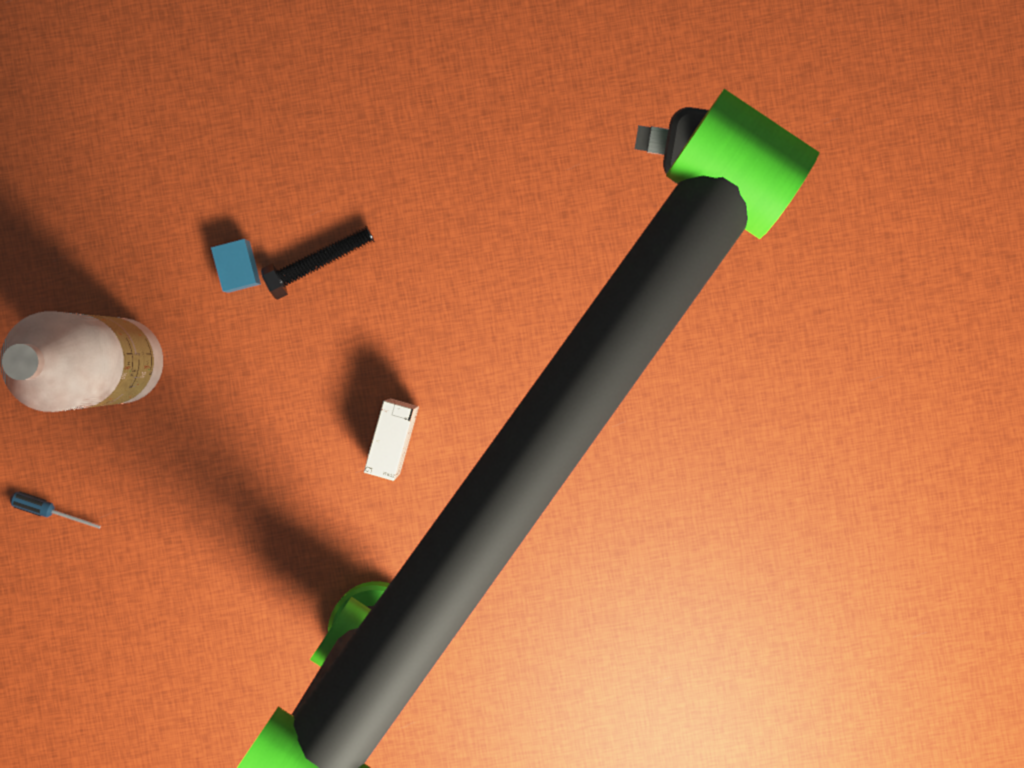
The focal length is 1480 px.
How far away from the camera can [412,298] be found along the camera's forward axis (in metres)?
1.525

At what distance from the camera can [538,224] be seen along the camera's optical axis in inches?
59.99

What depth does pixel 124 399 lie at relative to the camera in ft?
4.783

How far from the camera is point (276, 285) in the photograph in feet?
4.901

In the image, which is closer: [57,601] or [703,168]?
[703,168]

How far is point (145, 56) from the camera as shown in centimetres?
152.1

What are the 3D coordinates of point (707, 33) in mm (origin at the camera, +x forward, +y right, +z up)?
(1520, 201, 360)

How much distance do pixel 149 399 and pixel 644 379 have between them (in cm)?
51.1

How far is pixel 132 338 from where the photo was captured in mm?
1426

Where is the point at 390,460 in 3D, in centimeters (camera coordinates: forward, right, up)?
(144.6, -11.9, -7.5)

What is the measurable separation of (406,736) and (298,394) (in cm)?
37.2

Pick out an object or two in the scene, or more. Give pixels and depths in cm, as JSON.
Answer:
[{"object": "bolt", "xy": [312, 262], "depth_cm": 150.3}, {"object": "screwdriver", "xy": [41, 507], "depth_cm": 151.3}]

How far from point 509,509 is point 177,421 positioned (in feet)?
2.194

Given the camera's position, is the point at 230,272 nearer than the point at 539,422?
No

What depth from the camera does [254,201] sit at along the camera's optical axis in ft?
4.998

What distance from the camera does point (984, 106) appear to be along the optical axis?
1.521m

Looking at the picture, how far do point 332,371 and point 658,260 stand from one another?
62.3 cm

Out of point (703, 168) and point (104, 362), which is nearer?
point (703, 168)
